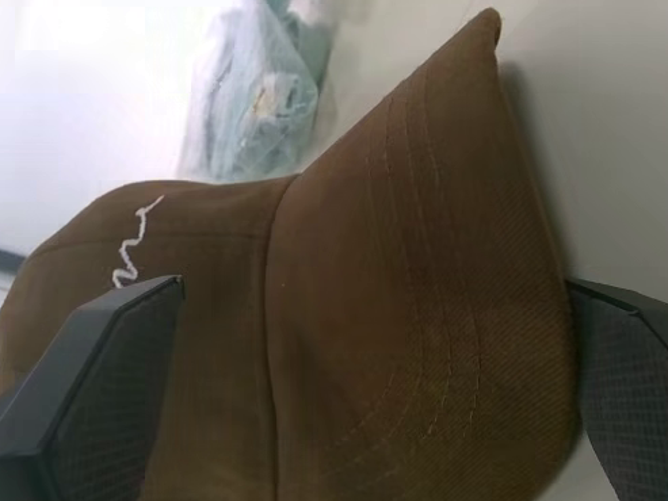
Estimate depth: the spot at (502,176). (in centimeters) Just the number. 10.4
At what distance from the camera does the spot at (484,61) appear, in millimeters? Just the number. 119
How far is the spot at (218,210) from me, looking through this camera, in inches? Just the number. 7.4
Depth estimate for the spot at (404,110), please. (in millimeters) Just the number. 131
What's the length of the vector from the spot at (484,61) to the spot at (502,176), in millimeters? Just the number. 31
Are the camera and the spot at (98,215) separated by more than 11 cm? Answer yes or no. yes
